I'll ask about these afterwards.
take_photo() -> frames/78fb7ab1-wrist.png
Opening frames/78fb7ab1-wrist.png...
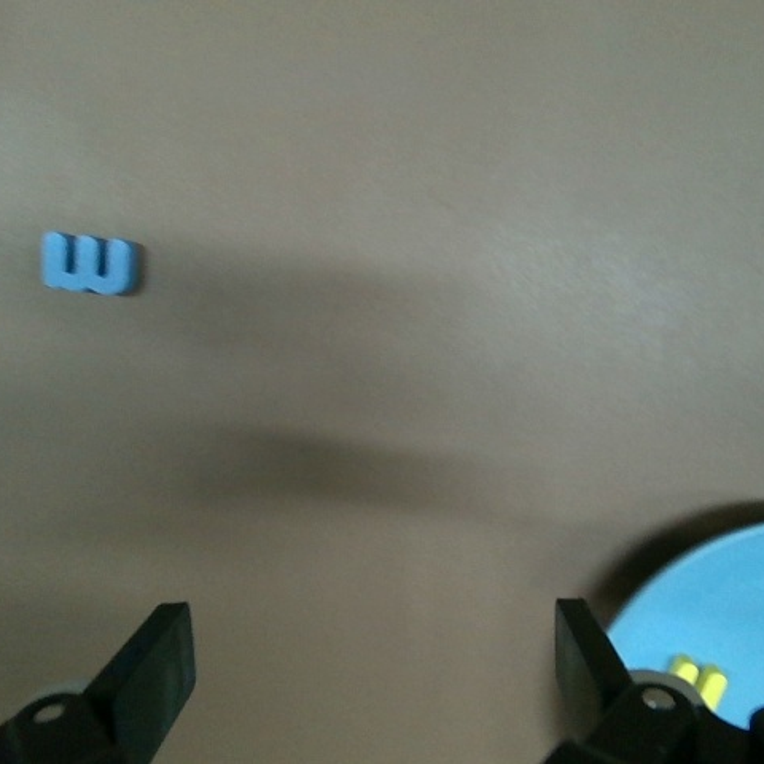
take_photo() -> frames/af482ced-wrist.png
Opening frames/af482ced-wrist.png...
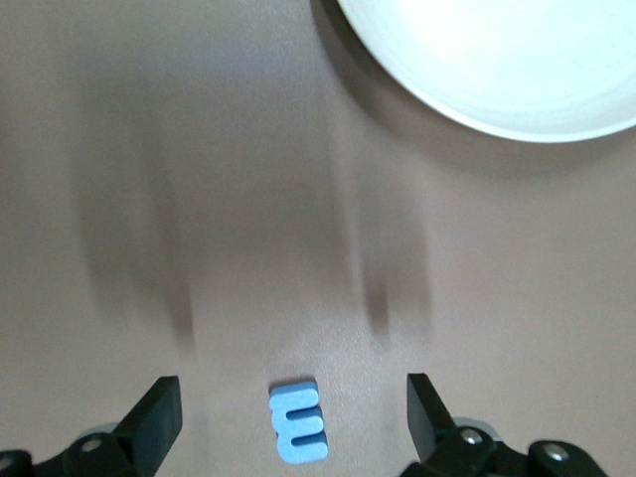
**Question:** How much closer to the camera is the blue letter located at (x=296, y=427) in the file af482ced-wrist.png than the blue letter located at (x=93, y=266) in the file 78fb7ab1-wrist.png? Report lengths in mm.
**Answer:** 80 mm

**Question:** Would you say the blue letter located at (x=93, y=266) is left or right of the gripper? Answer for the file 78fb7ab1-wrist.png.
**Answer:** left

